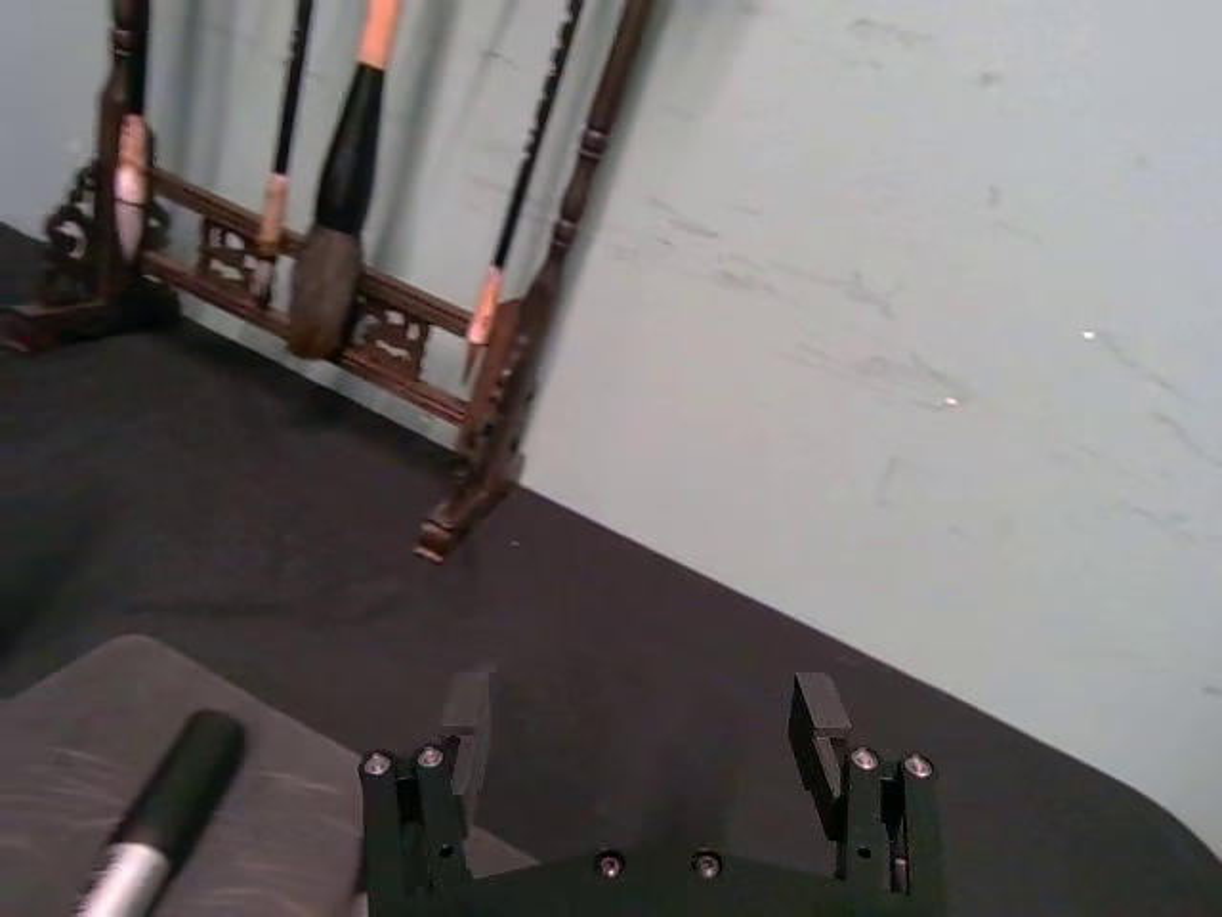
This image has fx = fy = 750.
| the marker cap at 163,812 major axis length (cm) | 4.1 |
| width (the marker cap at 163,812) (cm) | 2.0 |
